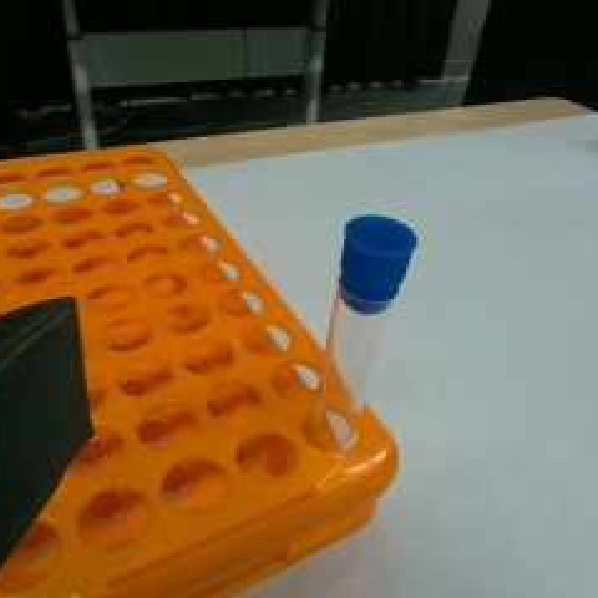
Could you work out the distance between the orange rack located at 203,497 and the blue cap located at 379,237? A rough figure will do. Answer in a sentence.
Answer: I get 87 mm.
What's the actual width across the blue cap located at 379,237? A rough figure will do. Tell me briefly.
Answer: About 15 mm across.
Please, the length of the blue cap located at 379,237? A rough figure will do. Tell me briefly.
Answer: 20 mm end to end.
